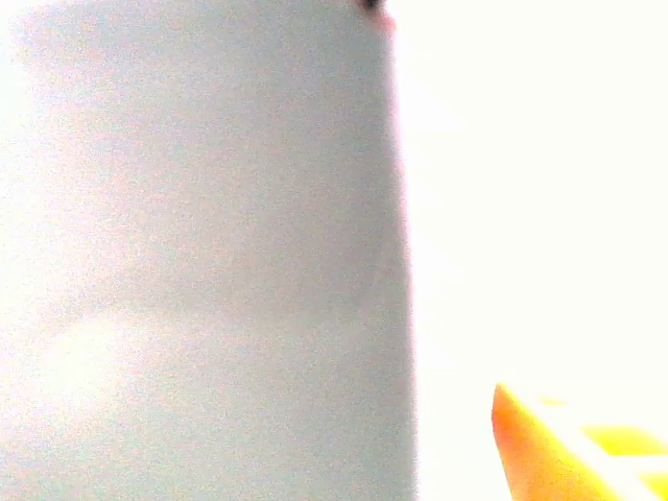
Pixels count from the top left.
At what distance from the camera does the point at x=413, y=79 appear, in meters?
About 0.144 meters.
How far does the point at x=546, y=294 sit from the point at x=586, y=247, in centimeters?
About 5.2 centimeters.
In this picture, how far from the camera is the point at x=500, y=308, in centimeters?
About 21.9 centimeters.
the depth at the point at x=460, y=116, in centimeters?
About 16.7 centimeters.
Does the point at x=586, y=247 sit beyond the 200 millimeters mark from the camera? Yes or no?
Yes.
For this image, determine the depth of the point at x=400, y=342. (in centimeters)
About 15.7 centimeters.
